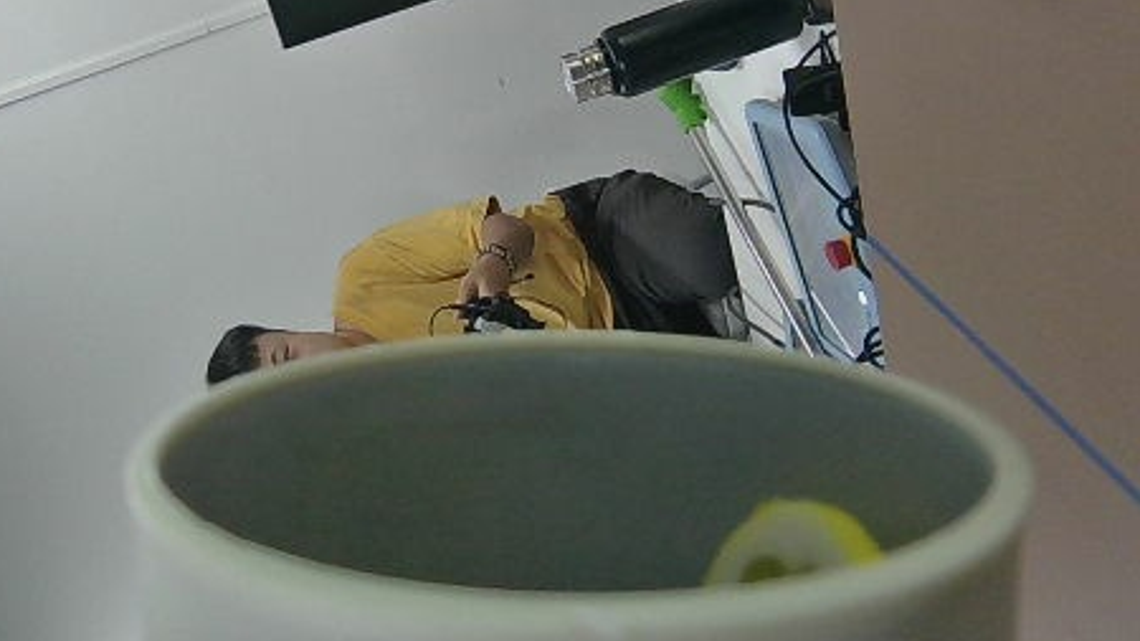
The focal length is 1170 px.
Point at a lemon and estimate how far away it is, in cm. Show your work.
Pixel: (789, 535)
Edge pixels: (720, 548), (862, 524)
Apparent size = √((862 - 720)² + (548 - 524)²) = 144 px
Real size ≈ 1.8 cm
Depth = focal length · real size / apparent size = 1170 · 1.8 / 144 = 14.6 cm
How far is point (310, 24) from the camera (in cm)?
75.6
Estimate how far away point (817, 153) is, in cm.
110.4
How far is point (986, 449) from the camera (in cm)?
14.8
